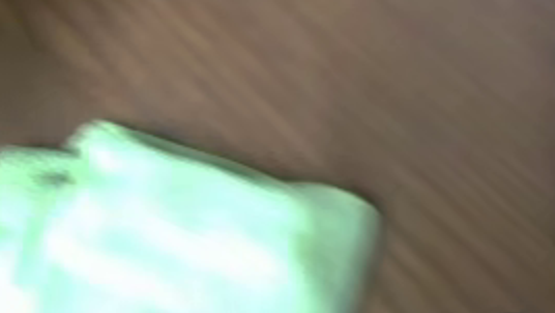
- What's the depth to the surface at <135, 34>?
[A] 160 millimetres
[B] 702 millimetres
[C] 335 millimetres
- C
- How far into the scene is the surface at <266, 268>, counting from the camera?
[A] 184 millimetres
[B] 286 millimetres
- B
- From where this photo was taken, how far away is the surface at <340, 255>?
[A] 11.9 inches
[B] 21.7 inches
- A
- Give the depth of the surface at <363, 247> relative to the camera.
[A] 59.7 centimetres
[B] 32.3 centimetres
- B
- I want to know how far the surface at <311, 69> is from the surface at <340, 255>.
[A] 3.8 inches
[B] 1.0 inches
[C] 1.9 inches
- A
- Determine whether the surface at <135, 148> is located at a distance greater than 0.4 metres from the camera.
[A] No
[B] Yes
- A
